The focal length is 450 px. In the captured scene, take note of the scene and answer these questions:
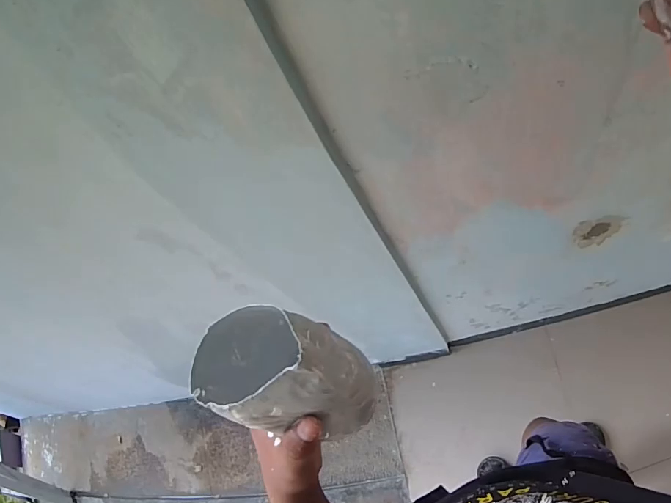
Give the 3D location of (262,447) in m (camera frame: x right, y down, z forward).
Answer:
(-0.069, 0.155, 0.343)

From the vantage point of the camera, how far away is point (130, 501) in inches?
65.41

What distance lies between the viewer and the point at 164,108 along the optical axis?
1.502ft

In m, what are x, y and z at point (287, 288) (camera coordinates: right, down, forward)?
(-0.097, 0.072, 0.895)

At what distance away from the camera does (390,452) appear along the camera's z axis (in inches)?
56.22

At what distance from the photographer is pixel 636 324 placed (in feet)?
4.401

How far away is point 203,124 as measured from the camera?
483mm

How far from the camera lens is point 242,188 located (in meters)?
0.597

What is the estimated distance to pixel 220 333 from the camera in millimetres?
311

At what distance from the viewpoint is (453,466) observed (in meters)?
1.330

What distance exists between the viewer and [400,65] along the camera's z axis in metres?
0.455

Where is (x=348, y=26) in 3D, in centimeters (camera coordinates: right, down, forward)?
(0.0, -21.8, 40.7)
